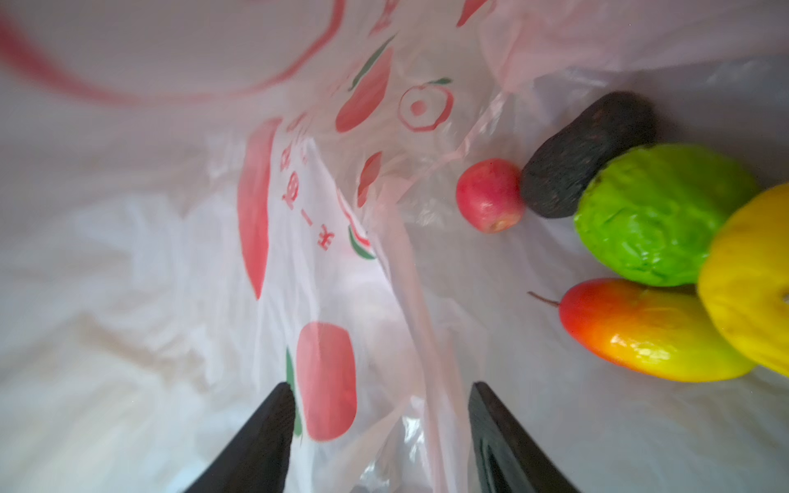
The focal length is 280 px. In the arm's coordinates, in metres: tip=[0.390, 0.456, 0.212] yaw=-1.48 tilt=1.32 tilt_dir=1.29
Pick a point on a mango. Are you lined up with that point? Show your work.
Mango: at (645, 327)
Spot straight below the gripper: (678, 339)
Error right in the picture ≈ -0.012 m
Error up in the picture ≈ 0.002 m
Picture right, in the arm's axes = (cos(yaw), sin(yaw)) = (cos(-1.48), sin(-1.48)) = (0.091, -0.996)
Picture up, in the arm's axes = (-sin(yaw), cos(yaw)) = (0.996, 0.091)
Move = error right · picture right + error up · picture up = -0.012 · (0.091, -0.996) + 0.002 · (0.996, 0.091) = (0.001, 0.012) m
Target = tip + move = (0.390, 0.456) + (0.001, 0.012) = (0.391, 0.468) m
Distance to move = √(0.001² + 0.012²) = 0.012 m
Lined up (within 0.02 m)? 0.012 < 0.02, so yes
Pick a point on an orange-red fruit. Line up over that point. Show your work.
Orange-red fruit: at (491, 206)
Spot straight below the gripper: (678, 339)
Error right in the picture ≈ -0.116 m
Error up in the picture ≈ 0.061 m
Picture right, in the arm's axes = (cos(yaw), sin(yaw)) = (cos(-1.48), sin(-1.48)) = (0.091, -0.996)
Picture up, in the arm's axes = (-sin(yaw), cos(yaw)) = (0.996, 0.091)
Move = error right · picture right + error up · picture up = -0.116 · (0.091, -0.996) + 0.061 · (0.996, 0.091) = (0.050, 0.121) m
Target = tip + move = (0.390, 0.456) + (0.050, 0.121) = (0.440, 0.577) m
Distance to move = √(0.050² + 0.121²) = 0.131 m
Lined up already (within 0.02 m)? 0.131 ≥ 0.02, so no
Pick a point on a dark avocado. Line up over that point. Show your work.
Dark avocado: at (614, 125)
Spot straight below the gripper: (678, 339)
Error right in the picture ≈ -0.035 m
Error up in the picture ≈ 0.103 m
Picture right, in the arm's axes = (cos(yaw), sin(yaw)) = (cos(-1.48), sin(-1.48)) = (0.091, -0.996)
Picture up, in the arm's axes = (-sin(yaw), cos(yaw)) = (0.996, 0.091)
Move = error right · picture right + error up · picture up = -0.035 · (0.091, -0.996) + 0.103 · (0.996, 0.091) = (0.099, 0.044) m
Target = tip + move = (0.390, 0.456) + (0.099, 0.044) = (0.489, 0.500) m
Distance to move = √(0.099² + 0.044²) = 0.108 m
Lined up already (within 0.02 m)? 0.108 ≥ 0.02, so no
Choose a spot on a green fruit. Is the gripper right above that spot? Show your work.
Green fruit: at (656, 206)
Spot straight below the gripper: (678, 339)
Error right in the picture ≈ -0.006 m
Error up in the picture ≈ 0.061 m
Picture right, in the arm's axes = (cos(yaw), sin(yaw)) = (cos(-1.48), sin(-1.48)) = (0.091, -0.996)
Picture up, in the arm's axes = (-sin(yaw), cos(yaw)) = (0.996, 0.091)
Move = error right · picture right + error up · picture up = -0.006 · (0.091, -0.996) + 0.061 · (0.996, 0.091) = (0.060, 0.012) m
Target = tip + move = (0.390, 0.456) + (0.060, 0.012) = (0.450, 0.468) m
Distance to move = √(0.060² + 0.012²) = 0.061 m
Lined up (within 0.02 m)? 0.061 ≥ 0.02, so no
